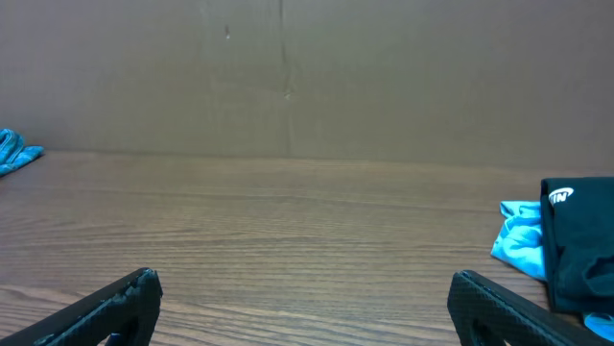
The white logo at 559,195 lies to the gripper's right.
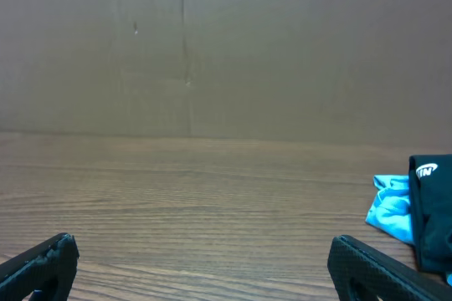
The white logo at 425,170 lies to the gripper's right.
